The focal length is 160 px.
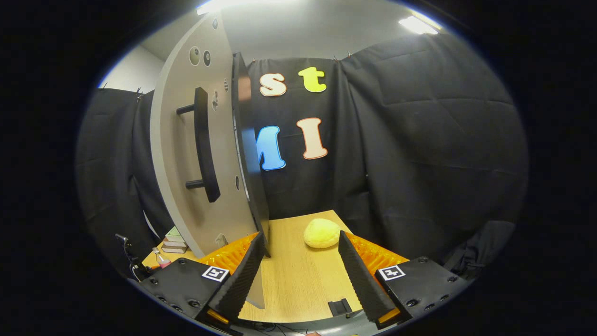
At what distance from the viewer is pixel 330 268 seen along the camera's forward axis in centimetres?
45.7

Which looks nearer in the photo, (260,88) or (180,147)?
(180,147)

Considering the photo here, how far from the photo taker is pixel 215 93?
0.254 m

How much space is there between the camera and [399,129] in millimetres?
638

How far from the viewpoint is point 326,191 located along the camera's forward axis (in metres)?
0.989

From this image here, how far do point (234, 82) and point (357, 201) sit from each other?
0.996 metres

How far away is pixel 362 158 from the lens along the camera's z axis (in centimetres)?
89.2

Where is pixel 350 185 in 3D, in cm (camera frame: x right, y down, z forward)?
(33.7, 12.8, 93.7)

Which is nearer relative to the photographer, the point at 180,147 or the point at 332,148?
the point at 180,147

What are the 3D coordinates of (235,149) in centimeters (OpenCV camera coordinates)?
(-19.1, -6.3, 43.5)

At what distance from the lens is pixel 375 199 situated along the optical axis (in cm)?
84.1

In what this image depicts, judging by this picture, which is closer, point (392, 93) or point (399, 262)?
point (399, 262)

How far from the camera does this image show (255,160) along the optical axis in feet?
2.117

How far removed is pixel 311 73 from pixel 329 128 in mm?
494

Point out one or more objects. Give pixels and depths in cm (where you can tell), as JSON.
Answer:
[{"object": "bottle", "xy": [162, 260]}, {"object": "cabinet door", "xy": [186, 158], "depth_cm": 14.7}, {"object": "books", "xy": [175, 237]}]

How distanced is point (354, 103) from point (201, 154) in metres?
0.951

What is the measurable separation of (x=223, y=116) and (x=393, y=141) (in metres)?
0.794

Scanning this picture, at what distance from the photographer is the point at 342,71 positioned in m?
0.857
